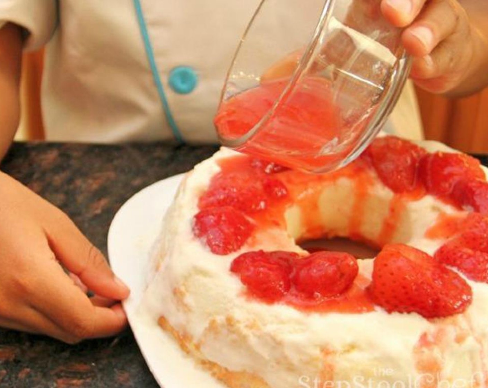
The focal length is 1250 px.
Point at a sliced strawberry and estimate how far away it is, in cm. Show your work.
Position in the image: (417, 284)
Endpoints: (374, 268), (470, 302)
Span in pixels = √((470 − 374)² + (302 − 268)²) = 102 px
Real span ≈ 4.0 cm
Depth = focal length × real span / span in pixels = 1250 × 4.0 / 102 = 49.0 cm
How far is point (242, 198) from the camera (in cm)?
53.8
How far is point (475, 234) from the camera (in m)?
0.516
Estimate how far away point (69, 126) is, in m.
0.694
